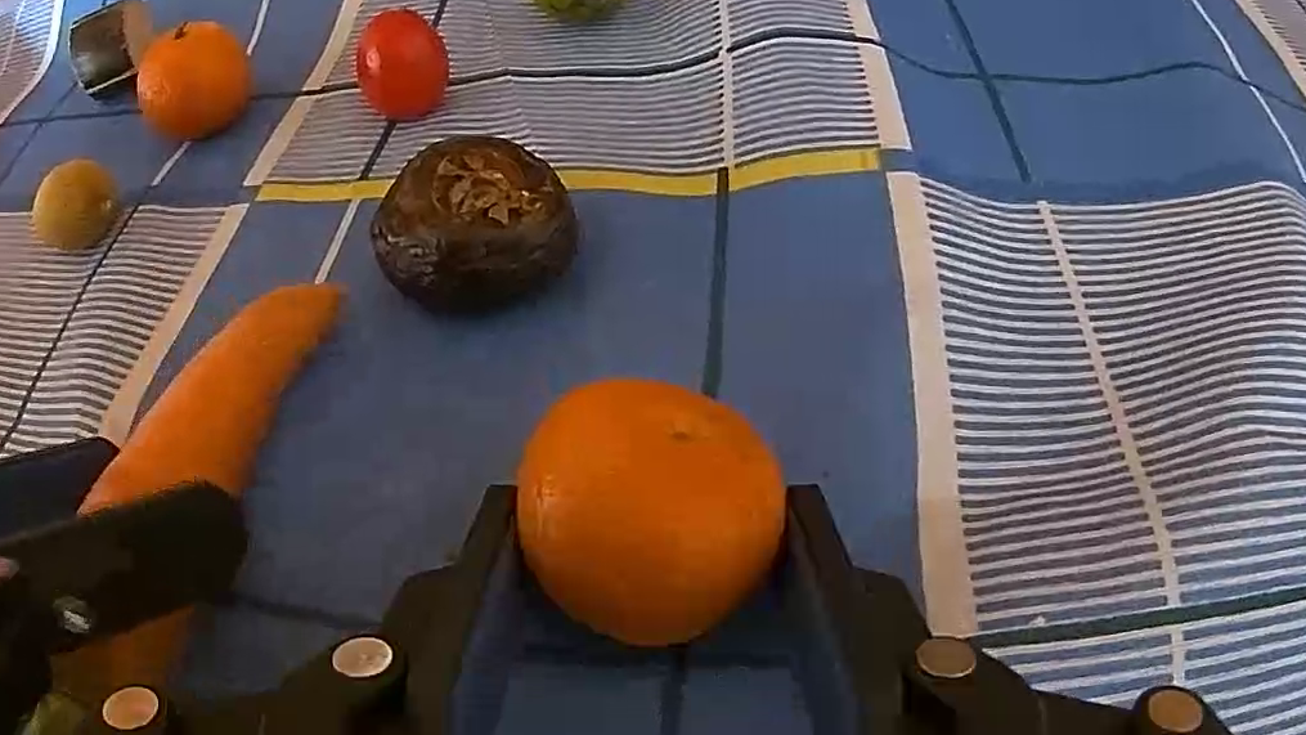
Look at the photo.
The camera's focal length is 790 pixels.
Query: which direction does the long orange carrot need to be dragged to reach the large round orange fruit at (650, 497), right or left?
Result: right
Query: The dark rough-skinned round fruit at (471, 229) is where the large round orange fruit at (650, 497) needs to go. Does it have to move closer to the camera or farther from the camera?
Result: farther
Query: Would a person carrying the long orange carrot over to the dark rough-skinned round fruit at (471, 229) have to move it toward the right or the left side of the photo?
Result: right
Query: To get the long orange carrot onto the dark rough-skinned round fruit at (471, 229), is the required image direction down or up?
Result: up
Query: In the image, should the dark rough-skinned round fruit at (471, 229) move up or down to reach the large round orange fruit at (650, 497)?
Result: down
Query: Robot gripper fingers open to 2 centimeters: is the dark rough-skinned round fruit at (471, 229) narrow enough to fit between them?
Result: no
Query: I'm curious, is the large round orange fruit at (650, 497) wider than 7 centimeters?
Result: no
